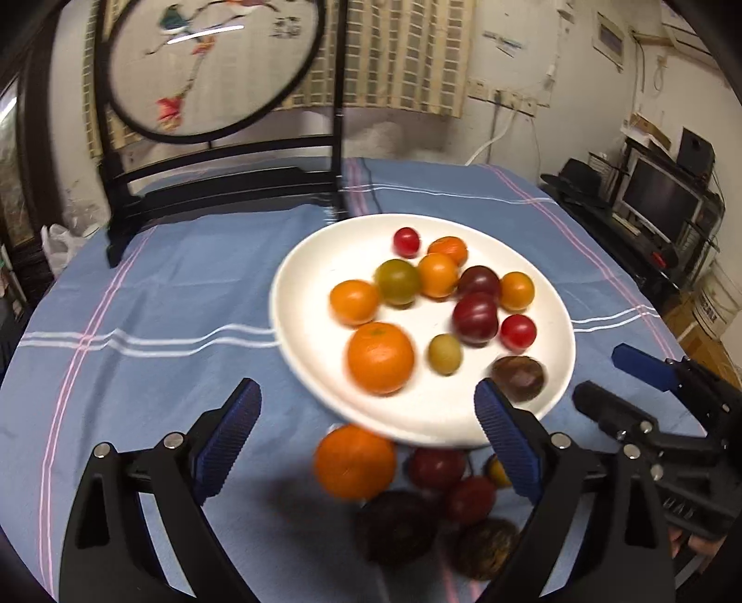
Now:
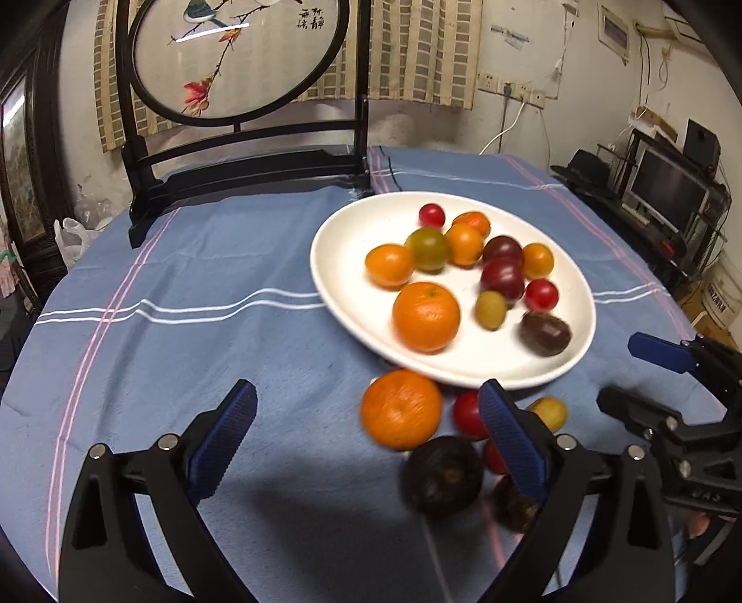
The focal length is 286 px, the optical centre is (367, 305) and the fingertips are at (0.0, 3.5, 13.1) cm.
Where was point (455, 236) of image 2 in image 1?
[428, 267]
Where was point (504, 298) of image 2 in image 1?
[472, 339]
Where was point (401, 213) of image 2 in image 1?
[375, 238]
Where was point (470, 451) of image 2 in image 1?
[421, 508]
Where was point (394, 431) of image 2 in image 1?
[344, 486]
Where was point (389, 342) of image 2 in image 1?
[341, 389]
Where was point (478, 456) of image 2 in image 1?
[432, 510]
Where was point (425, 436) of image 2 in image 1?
[378, 490]
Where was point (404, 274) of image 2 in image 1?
[369, 312]
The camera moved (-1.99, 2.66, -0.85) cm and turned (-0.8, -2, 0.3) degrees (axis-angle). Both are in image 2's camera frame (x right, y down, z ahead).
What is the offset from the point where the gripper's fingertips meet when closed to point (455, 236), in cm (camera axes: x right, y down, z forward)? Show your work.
Same point in image 1: (428, 267)
Lens distortion: too large to triangulate
Depth ≈ 24.4 cm
Right of the camera ≈ 8.0 cm
Down from the camera ≈ -6.2 cm
From the fingertips = (right, down, depth) - fingertips = (8.0, -6.2, 24.4) - (0.0, 3.5, 13.1) = (8.0, -9.7, 11.3) cm
Between the fingers? no
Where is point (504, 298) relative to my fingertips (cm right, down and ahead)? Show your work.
Same point in image 1: (472, 339)
Lens distortion: too large to triangulate
Depth ≈ 20.6 cm
Right of the camera ≈ 10.8 cm
Down from the camera ≈ -0.6 cm
From the fingertips = (right, down, depth) - fingertips = (10.8, -0.6, 20.6) - (0.0, 3.5, 13.1) = (10.8, -4.1, 7.5) cm
Between the fingers? no
